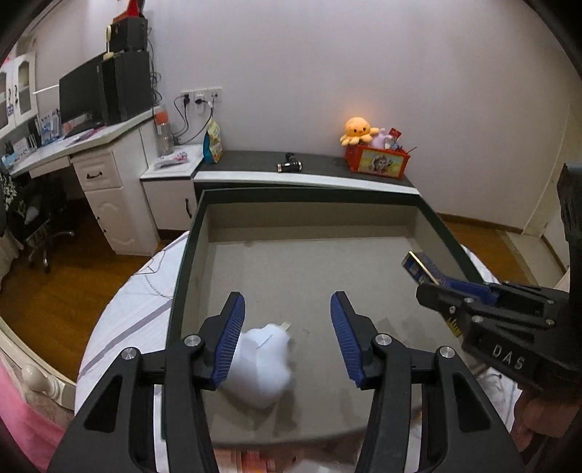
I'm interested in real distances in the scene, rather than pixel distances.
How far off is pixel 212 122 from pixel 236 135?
0.182 m

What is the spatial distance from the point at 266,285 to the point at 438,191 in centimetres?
174.1

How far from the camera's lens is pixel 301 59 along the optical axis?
2.912 ft

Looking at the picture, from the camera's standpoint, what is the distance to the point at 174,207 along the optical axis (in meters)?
1.065

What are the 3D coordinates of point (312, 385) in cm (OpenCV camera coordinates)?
(2.1, 11.3, 14.7)

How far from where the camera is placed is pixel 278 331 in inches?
5.97

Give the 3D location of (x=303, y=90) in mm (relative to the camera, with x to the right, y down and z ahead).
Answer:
(95, -801, 1008)

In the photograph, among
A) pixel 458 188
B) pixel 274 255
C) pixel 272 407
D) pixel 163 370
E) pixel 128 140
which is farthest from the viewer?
pixel 458 188

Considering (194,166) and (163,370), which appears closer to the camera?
(163,370)

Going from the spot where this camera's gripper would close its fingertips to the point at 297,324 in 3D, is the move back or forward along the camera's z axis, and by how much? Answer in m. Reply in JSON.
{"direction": "forward", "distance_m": 0.055}

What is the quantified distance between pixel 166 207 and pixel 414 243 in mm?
1140

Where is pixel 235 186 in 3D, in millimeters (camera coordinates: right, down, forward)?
(-234, -246, 1002)

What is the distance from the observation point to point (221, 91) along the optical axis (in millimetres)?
996

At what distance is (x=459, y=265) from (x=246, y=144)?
1.259m

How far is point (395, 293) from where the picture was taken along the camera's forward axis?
0.214m

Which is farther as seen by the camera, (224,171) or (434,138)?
(434,138)

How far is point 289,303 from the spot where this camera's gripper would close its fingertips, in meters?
0.075

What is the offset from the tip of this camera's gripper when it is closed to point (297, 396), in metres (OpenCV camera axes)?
(0.009, 0.084, 0.009)

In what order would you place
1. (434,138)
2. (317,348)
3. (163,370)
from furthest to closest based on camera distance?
1. (434,138)
2. (317,348)
3. (163,370)

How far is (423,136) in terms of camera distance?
3.736ft

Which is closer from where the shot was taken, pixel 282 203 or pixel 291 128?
pixel 282 203

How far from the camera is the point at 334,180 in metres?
1.029

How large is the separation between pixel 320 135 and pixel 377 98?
0.418 m

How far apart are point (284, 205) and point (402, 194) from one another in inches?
6.17

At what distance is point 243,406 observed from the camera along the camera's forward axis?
130mm

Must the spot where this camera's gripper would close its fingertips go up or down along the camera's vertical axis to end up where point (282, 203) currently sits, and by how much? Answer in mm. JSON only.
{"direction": "up", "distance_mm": 76}

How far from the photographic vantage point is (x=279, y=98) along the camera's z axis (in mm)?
1040
